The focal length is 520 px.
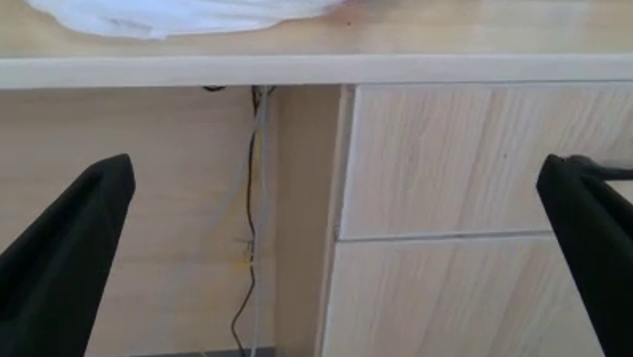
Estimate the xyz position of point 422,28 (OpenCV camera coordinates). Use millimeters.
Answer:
(75, -106, 371)

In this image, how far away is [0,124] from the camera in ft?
2.681

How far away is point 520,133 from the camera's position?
0.388 metres

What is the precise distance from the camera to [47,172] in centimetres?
88.2

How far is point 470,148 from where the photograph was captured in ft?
1.279

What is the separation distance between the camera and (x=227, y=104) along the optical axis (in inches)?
32.71

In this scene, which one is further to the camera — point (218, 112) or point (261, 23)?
point (218, 112)

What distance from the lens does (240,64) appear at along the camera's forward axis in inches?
12.88

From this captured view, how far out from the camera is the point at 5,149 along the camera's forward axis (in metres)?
0.847

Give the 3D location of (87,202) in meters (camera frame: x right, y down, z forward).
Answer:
(-0.049, 0.005, 0.107)

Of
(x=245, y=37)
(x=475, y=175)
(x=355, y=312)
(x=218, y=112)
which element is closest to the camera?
(x=245, y=37)

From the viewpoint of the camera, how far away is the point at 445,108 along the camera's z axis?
0.364m

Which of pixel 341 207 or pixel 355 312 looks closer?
pixel 341 207

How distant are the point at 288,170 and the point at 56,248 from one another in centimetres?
54.3

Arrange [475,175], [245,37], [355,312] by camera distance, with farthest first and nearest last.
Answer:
1. [355,312]
2. [475,175]
3. [245,37]

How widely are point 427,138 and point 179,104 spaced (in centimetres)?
54.5

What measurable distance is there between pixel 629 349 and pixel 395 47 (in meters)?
0.276

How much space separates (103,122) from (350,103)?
24.01 inches

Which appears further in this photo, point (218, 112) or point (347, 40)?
point (218, 112)

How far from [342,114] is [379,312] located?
0.737 ft

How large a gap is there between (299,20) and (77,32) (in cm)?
15.1

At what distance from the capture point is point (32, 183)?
89.3 cm

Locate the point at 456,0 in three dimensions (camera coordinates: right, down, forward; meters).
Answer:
(0.110, -0.140, 0.414)
